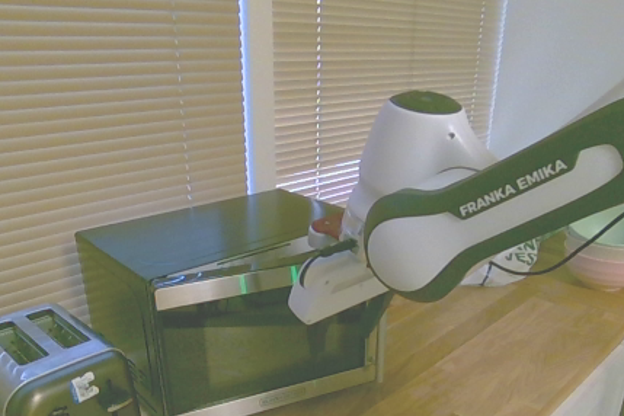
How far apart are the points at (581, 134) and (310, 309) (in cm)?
32.9
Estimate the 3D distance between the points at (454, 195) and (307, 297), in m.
0.229
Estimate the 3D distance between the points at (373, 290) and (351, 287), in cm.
4.6
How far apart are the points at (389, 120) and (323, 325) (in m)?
0.253
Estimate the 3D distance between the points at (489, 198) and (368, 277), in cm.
25.9
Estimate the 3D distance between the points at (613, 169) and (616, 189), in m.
0.013
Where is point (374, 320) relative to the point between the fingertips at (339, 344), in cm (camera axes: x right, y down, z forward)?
4.6, -3.1, -0.7
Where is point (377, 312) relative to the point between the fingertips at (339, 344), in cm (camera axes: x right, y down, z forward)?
4.8, -4.3, -1.9
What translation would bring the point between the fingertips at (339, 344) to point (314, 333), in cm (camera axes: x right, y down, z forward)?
-3.4, -1.8, -6.2
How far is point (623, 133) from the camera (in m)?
0.358
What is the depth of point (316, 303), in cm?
62.5
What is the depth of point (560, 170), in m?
0.384
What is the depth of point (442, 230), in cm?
44.7
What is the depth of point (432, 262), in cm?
45.9
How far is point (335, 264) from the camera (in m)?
0.618
